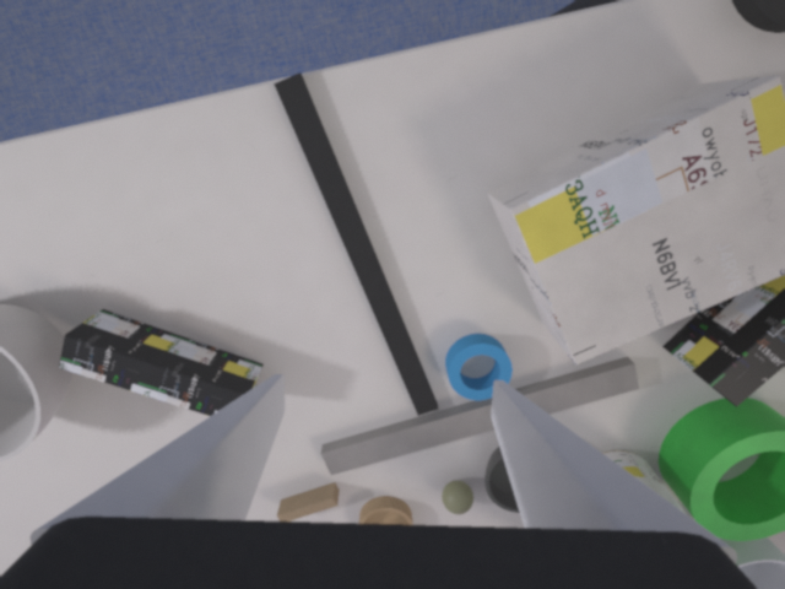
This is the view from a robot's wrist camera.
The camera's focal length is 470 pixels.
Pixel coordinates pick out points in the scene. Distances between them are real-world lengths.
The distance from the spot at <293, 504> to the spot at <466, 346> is 21.7 centimetres.
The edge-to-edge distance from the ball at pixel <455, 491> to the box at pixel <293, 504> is 9.3 centimetres.
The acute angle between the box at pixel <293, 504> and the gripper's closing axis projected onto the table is 23 degrees.
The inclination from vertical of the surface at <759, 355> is 90 degrees.
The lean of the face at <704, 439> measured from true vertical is 0 degrees.
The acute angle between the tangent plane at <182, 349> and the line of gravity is 0 degrees.
